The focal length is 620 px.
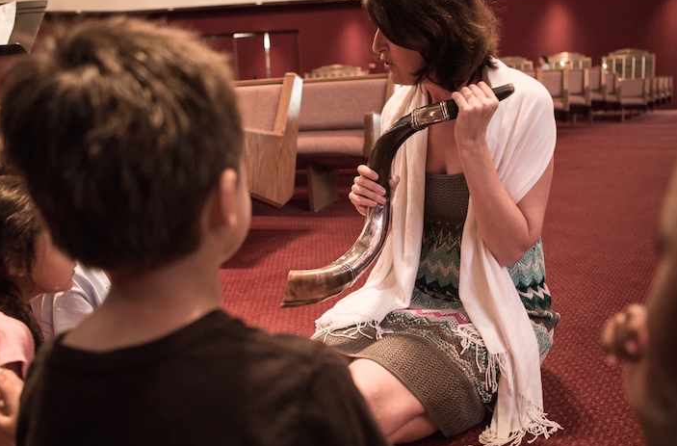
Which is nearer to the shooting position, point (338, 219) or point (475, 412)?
point (475, 412)

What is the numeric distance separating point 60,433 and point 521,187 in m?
1.13

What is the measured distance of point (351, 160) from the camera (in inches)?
164

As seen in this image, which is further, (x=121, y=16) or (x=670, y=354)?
(x=121, y=16)

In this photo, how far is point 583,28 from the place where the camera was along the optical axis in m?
13.7

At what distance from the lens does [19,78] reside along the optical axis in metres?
0.52

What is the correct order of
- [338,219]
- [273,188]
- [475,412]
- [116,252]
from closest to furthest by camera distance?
[116,252] < [475,412] < [273,188] < [338,219]

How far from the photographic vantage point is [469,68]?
1.47 metres

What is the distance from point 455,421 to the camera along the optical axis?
1384 mm

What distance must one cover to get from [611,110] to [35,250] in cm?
1319

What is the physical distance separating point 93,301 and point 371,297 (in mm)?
680

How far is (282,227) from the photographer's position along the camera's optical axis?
12.9ft

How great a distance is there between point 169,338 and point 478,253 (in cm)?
102

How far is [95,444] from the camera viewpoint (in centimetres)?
56

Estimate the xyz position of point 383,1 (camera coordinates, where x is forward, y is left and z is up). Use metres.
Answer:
(1.44, -0.11, 0.52)

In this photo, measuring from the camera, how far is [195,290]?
1.92 ft

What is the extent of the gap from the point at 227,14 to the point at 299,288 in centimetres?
1415

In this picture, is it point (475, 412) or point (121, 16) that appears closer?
point (121, 16)

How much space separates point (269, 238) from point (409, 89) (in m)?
2.10

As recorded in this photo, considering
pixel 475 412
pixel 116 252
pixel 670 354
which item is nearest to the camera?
pixel 670 354

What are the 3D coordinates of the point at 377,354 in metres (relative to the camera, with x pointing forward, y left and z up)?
(1.37, -0.09, -0.29)

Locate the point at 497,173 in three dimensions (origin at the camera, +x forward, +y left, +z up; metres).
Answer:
(1.39, -0.36, 0.11)

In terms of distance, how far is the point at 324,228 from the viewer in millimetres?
3798
